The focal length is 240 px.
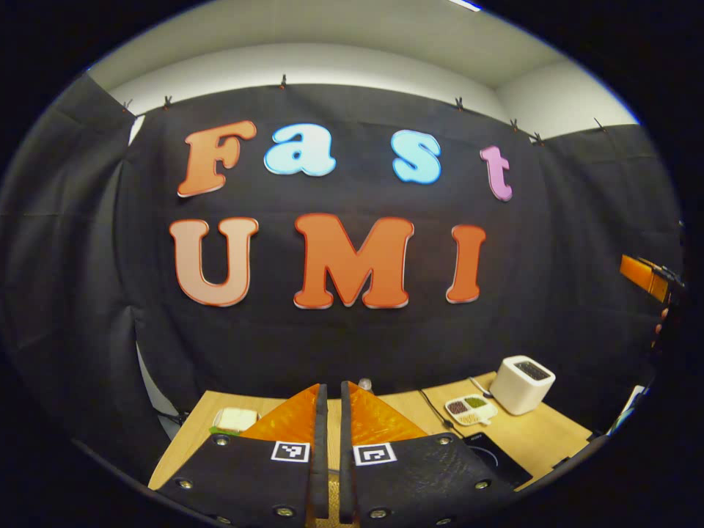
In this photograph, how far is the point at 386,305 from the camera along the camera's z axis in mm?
692

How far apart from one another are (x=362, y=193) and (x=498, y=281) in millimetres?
636

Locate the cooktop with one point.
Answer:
(495,451)

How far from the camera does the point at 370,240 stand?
2.058 feet

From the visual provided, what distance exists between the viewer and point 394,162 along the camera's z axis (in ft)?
1.937

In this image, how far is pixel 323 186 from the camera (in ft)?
1.869

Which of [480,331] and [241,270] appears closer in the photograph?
[241,270]

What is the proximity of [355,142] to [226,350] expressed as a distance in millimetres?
816

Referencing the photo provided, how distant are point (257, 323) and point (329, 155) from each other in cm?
58.3

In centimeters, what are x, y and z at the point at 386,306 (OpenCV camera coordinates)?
(10.7, 14.7, 69.3)

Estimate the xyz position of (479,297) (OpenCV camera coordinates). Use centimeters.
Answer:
(47.8, 13.7, 77.3)

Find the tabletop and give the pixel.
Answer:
(546,433)

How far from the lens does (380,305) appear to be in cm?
68.8

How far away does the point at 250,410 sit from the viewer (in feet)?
1.671

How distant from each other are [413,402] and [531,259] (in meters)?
0.807

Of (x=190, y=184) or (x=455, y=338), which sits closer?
(x=190, y=184)

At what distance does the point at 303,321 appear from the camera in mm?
671

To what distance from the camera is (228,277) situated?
0.589 meters
